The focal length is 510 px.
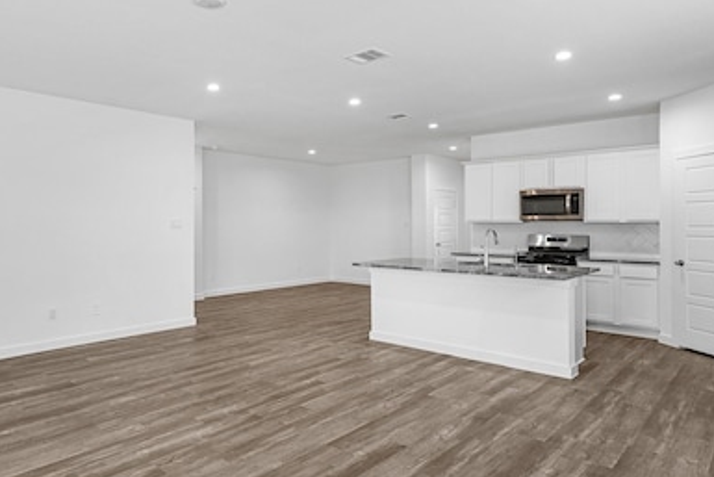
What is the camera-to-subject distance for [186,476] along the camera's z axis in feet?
8.93

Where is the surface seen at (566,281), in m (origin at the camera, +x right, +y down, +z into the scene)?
(1.79, 0.37, 4.87)

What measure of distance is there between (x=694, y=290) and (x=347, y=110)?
4.15 m

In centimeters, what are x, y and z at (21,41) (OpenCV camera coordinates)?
(-259, -152, 354)

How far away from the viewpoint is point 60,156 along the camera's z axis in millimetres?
5195

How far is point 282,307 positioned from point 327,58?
4.98 meters

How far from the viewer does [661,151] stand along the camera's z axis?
20.9 feet

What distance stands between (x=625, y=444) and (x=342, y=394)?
6.19 feet

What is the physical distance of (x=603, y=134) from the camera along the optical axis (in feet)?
24.4

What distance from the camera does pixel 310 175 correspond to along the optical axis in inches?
461

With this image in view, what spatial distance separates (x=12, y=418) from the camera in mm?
3336

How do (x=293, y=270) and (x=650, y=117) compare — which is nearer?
(x=650, y=117)

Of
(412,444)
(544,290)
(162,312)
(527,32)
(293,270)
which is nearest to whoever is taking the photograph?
(412,444)

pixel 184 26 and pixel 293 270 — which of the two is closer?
pixel 184 26

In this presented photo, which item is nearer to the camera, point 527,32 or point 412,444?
point 412,444

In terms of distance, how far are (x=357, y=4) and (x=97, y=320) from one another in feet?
14.8

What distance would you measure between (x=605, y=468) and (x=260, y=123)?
5.49 meters

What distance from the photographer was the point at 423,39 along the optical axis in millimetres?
4008

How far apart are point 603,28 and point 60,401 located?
494cm

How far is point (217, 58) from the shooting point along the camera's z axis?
13.7ft

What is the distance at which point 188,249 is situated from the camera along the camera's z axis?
21.5ft

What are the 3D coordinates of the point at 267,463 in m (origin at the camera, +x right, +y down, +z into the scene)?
(-0.53, 1.29, 2.93)

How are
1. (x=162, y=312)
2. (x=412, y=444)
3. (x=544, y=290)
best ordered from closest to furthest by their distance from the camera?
1. (x=412, y=444)
2. (x=544, y=290)
3. (x=162, y=312)
